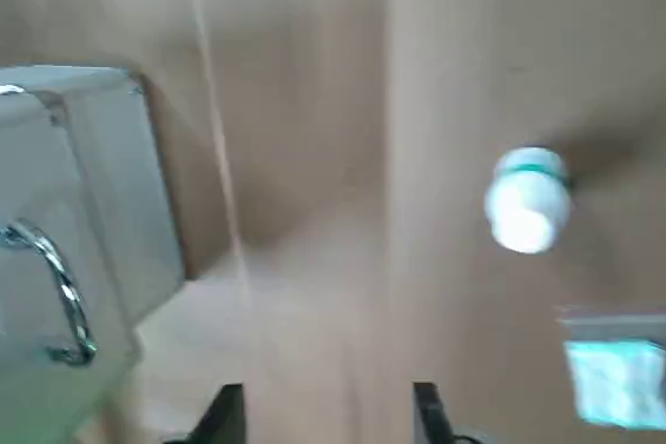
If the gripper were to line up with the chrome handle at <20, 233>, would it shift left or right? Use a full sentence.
Relative to my fingers, the chrome handle at <20, 233> is on my left.

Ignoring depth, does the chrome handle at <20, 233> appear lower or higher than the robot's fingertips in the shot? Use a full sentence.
The chrome handle at <20, 233> is higher in the shot.

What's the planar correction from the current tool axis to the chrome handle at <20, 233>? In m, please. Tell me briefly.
Shift 0.210 metres left and 0.041 metres up.

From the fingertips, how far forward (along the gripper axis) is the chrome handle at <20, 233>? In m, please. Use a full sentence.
The approach depth from the fingertips to the chrome handle at <20, 233> is about 0.144 metres.

